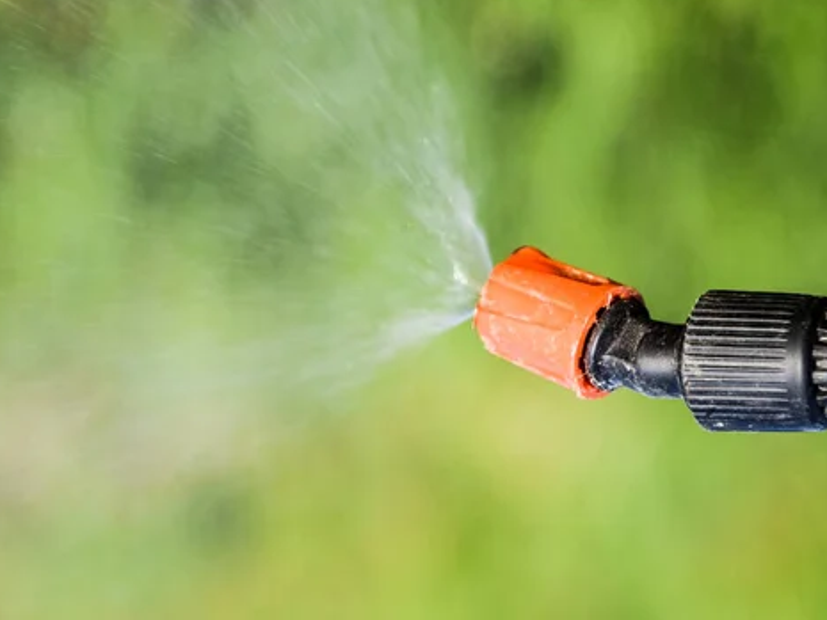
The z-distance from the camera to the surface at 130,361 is 33.6 cm.
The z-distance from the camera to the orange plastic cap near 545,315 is 26.7 cm.
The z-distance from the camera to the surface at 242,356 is 34.3 cm.
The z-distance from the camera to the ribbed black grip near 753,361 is 24.5 cm.
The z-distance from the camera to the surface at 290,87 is 35.2 cm.
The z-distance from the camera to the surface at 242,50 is 34.7 cm.
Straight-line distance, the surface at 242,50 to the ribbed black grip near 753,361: 15.2 cm.
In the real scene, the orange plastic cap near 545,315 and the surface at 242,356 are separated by 9.9 cm, point to point.
